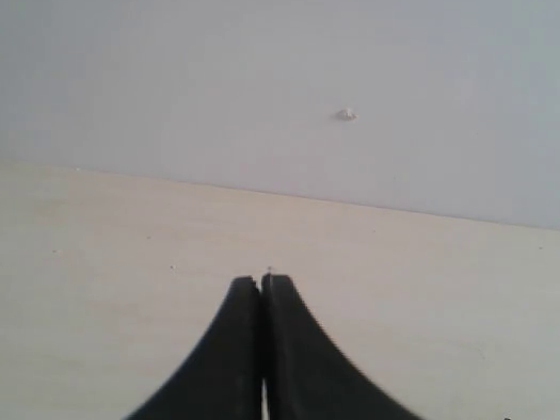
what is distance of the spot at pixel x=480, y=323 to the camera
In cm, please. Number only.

52.4

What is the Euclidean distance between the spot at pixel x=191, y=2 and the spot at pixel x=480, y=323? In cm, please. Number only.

44.0

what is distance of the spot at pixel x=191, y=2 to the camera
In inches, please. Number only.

21.9

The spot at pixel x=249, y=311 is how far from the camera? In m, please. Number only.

0.098

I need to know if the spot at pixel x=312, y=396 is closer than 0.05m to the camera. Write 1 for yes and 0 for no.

0

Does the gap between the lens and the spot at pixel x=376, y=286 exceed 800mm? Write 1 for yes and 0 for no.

0

